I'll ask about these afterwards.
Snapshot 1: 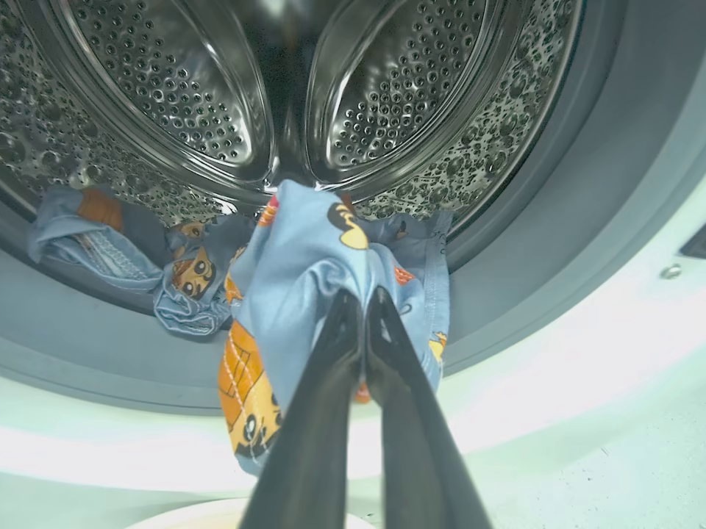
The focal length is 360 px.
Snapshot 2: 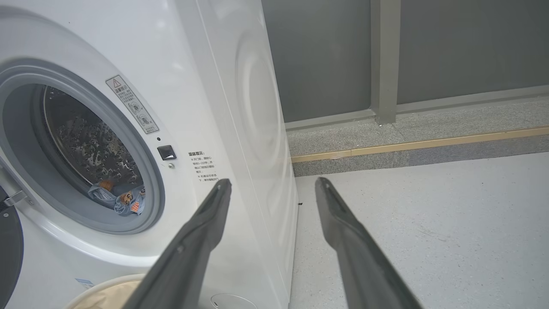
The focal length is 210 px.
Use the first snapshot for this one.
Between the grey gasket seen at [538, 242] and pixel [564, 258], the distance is 16 mm.
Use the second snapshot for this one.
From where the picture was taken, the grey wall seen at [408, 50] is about 953 mm away.
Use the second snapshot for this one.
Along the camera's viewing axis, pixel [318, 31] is 969 mm out.
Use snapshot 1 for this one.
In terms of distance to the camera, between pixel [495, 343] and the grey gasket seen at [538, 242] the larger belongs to pixel [495, 343].
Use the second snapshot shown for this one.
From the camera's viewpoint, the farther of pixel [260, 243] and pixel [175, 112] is pixel [260, 243].
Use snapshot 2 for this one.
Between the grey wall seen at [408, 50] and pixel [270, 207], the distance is 1001 mm.
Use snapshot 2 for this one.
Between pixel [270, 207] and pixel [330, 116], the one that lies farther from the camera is pixel [330, 116].
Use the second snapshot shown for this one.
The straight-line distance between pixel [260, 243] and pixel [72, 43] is 398 mm.
